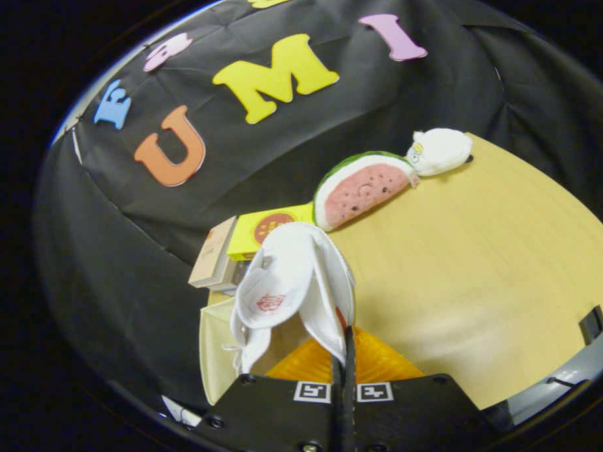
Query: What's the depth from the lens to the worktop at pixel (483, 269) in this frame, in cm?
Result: Around 26.2 cm.
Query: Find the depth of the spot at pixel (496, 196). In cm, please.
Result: It's roughly 33.6 cm from the lens.
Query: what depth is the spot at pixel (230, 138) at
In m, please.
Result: Somewhere near 0.657 m.
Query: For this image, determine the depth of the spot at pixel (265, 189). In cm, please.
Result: Roughly 78.1 cm.
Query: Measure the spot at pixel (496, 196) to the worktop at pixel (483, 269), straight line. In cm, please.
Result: Approximately 23.3 cm.
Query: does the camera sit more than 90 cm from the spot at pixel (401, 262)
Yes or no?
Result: no
